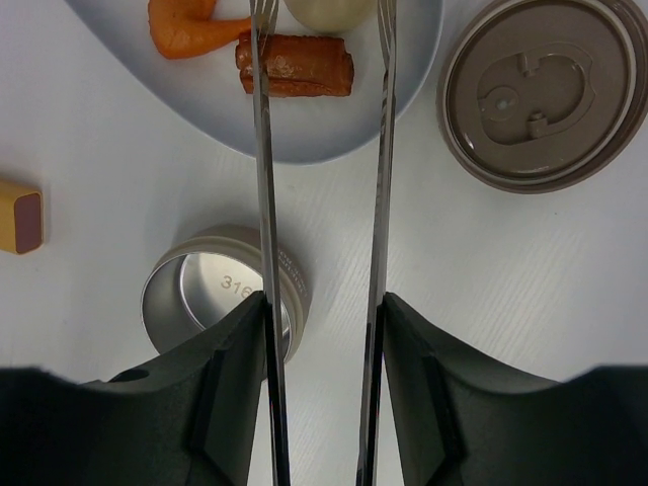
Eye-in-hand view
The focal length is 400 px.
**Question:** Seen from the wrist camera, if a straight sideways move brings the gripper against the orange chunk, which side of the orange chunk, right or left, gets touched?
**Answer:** right

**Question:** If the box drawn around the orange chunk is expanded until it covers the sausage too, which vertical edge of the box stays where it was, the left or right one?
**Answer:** left

